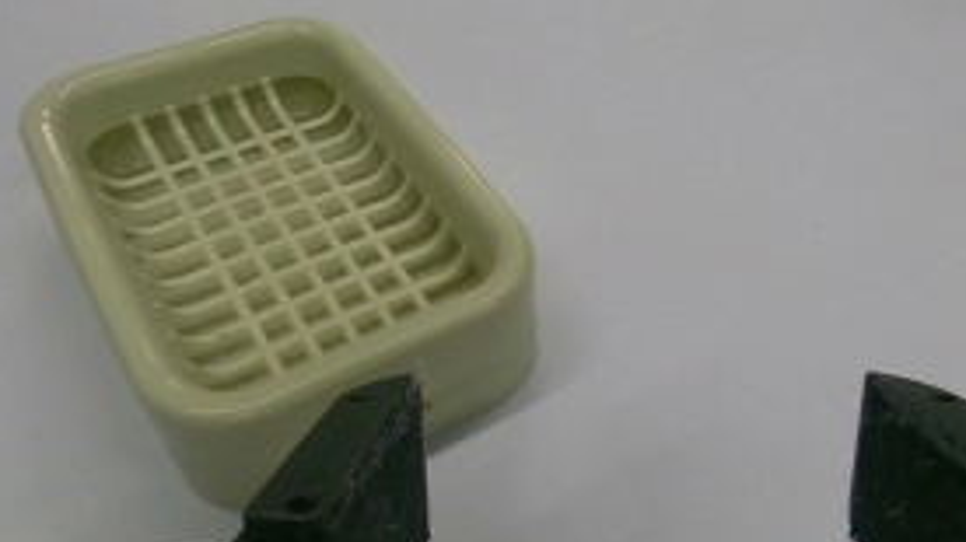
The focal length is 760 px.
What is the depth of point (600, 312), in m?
0.20
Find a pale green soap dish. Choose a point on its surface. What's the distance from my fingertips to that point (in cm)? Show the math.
Where the fingertips would meet: pixel (625, 435), depth ≈ 11.4 cm
Pale green soap dish: pixel (274, 243), depth ≈ 17.9 cm
Ahead = object depth − fingertip depth = 17.9 − 11.4 = 6.5 cm
Right of the fingertips ≈ -7.7 cm
Down from the fingertips ≈ -4.1 cm
Straight-line distance = √(ahead² + right² + down²) = √(6.5² + (-7.7)² + (-4.1)²) = 10.9 cm
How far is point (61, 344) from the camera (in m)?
0.18
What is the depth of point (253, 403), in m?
0.14
